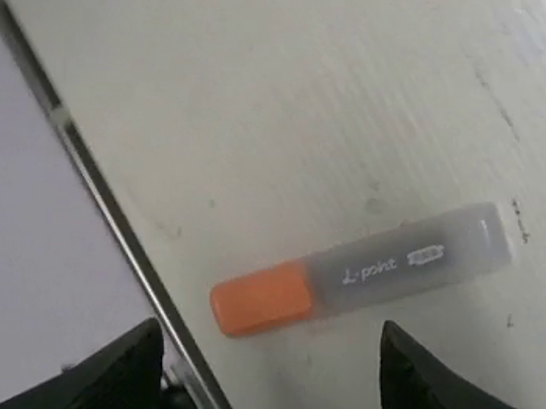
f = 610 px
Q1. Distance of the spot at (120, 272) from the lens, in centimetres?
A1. 27.4cm

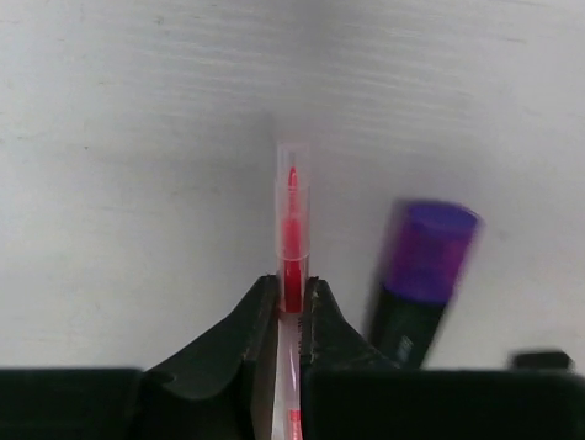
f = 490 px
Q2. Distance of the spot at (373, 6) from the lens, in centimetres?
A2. 13.3cm

